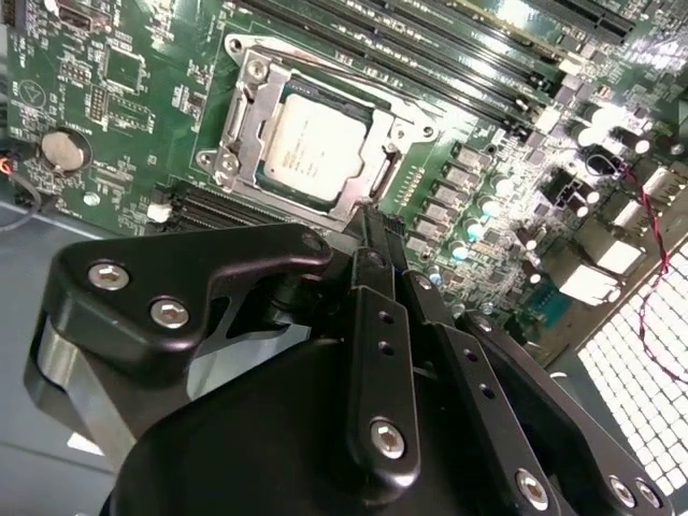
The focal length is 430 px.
**Question:** So how far away from us is the spot at (x=110, y=260) in this picture? [cm] Answer in a sentence.
**Answer:** I'd estimate 7.5 centimeters.

**Question:** So how far away from us is the spot at (x=170, y=178) in this picture? [cm] Answer in a sentence.
**Answer:** I'd estimate 21.8 centimeters.

**Question:** So how far away from us is the spot at (x=195, y=213) in this picture? [cm] Answer in a sentence.
**Answer:** I'd estimate 22.4 centimeters.

**Question:** So how far away from us is the spot at (x=60, y=212) in this picture? [cm] Answer in a sentence.
**Answer:** I'd estimate 23.2 centimeters.

**Question:** So how far away from us is the spot at (x=266, y=96) in this picture? [cm] Answer in a sentence.
**Answer:** I'd estimate 18.8 centimeters.

**Question:** So how far away from us is the spot at (x=52, y=38) in this picture? [cm] Answer in a sentence.
**Answer:** I'd estimate 18.6 centimeters.

**Question:** So how far is the spot at (x=266, y=96) from the spot at (x=323, y=314)? [cm] Answer in a sentence.
**Answer:** I get 11.7 centimeters.

